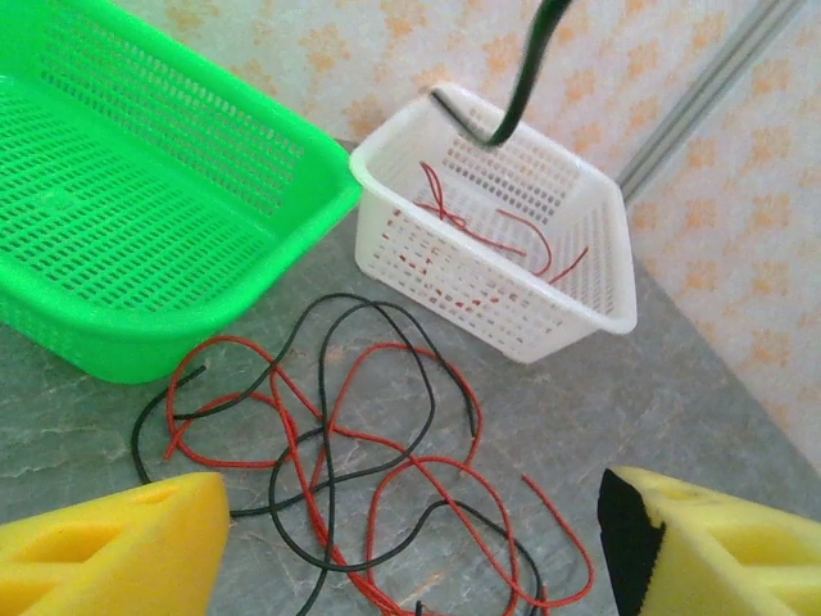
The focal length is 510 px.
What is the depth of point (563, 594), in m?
0.329
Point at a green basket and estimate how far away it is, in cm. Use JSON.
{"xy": [163, 191], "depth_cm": 42.0}
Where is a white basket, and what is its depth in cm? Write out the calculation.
Pixel: (482, 288)
Edges: (358, 147), (635, 310)
Size in pixels = sqrt((635 - 358)^2 + (310 - 147)^2) = 321 px
Physical size ≈ 26.2 cm
Depth = focal length * physical size / size in pixels = 510 * 26.2 / 321 = 41.6 cm
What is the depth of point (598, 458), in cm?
43.2
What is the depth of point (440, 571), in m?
0.305
